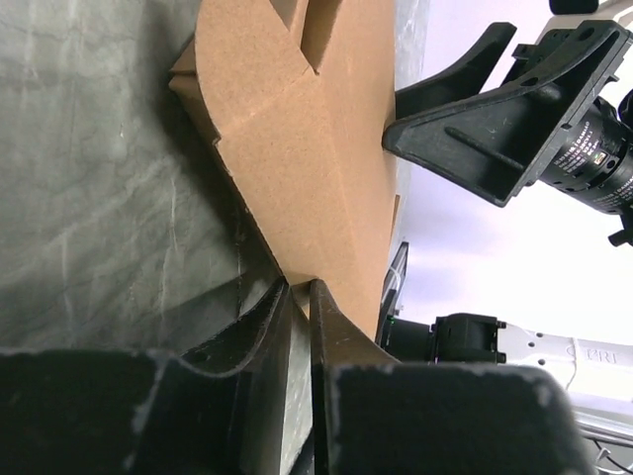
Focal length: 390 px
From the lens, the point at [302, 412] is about 0.251 metres away.
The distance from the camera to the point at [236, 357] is 0.075 metres.
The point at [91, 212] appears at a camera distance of 0.081 metres.
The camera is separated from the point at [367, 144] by 0.175 metres.
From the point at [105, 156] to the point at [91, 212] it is 0.012 metres.
